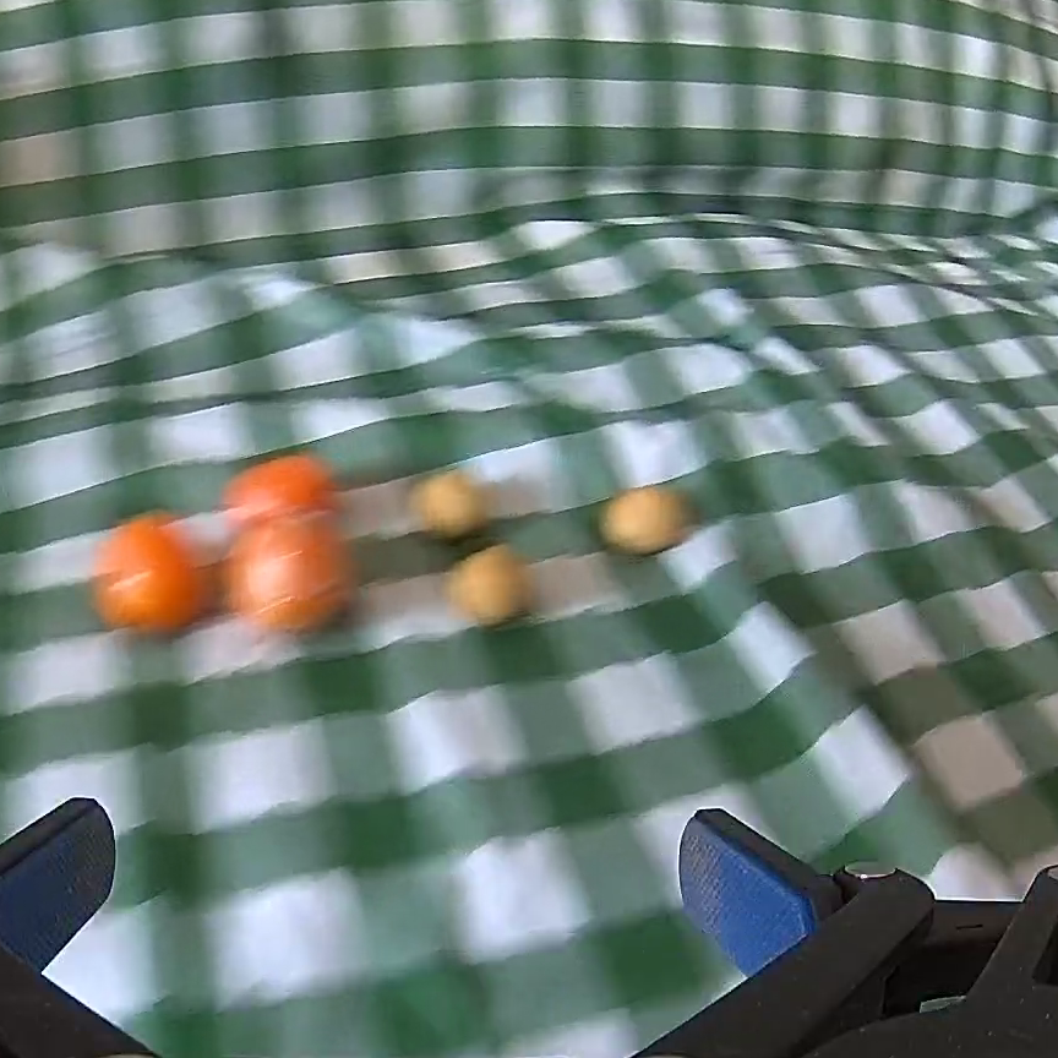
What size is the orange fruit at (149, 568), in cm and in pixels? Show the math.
Physical span ≈ 4.0 cm
Opposite edges: (149, 514), (149, 631)
Span in pixels = 631 - 514 = 117 px
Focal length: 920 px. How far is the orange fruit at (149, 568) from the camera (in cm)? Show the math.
Distance from the camera = focal length × physical span / span in pixels = 920 × 4.0 / 117 = 31.5 cm
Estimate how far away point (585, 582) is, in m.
0.325
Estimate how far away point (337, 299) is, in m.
0.441
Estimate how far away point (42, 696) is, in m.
0.285
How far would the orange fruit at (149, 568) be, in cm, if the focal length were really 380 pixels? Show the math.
Distance from the camera = focal length × physical span / span in pixels = 380 × 4.0 / 117 = 13.0 cm
